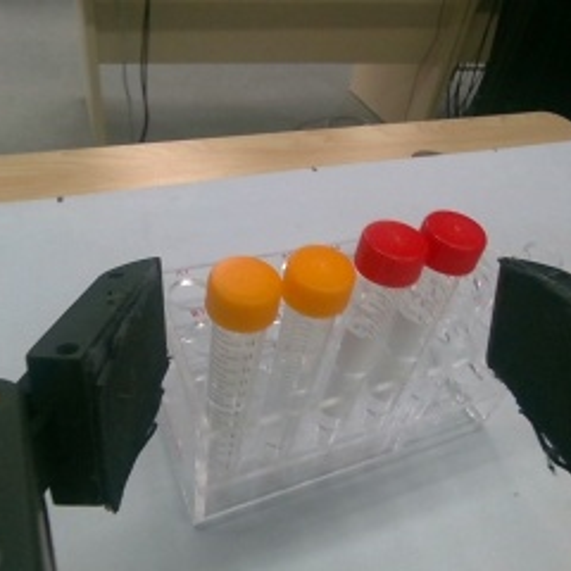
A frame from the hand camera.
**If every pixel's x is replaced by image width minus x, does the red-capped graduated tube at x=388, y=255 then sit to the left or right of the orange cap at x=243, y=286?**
Left.

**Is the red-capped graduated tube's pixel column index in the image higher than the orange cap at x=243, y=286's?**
Yes.

